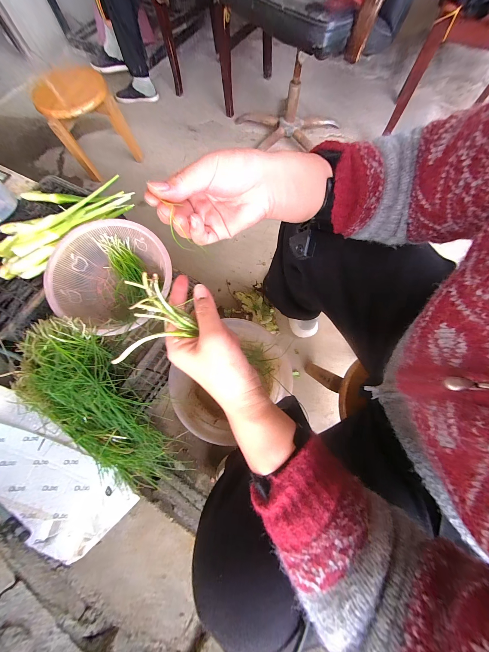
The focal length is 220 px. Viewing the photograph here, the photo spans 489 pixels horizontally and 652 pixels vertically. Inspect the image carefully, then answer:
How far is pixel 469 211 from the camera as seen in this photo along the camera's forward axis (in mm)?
208

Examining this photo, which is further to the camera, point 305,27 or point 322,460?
point 305,27

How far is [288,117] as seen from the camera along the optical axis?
40.82 inches

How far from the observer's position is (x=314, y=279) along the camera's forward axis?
1.394 feet

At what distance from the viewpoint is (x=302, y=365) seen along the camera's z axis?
73.5cm

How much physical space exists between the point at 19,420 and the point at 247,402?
1.942 ft

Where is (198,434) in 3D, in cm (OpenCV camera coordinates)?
(-11.8, 28.0, 56.6)

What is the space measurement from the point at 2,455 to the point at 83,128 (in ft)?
4.941

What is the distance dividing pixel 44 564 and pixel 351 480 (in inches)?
24.42

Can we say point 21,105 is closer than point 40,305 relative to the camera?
No

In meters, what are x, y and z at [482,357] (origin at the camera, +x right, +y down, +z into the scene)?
(0.178, 0.023, 0.163)

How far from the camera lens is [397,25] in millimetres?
822

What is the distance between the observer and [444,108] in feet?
3.825

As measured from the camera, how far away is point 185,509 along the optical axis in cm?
53.3

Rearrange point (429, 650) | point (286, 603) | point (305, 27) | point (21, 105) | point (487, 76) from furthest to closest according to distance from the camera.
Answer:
point (21, 105) → point (487, 76) → point (305, 27) → point (286, 603) → point (429, 650)

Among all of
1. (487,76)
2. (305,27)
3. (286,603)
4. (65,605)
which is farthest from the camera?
(487,76)

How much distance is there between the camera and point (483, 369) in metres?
0.162

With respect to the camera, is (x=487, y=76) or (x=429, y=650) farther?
(x=487, y=76)

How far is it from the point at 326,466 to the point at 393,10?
4.594 ft

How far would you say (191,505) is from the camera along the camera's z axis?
55.7 cm

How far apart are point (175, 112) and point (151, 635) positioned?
1.950m

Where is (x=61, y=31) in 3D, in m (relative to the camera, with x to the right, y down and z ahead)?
(-0.992, -1.598, 1.183)

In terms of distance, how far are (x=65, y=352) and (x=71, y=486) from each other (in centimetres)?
27.0
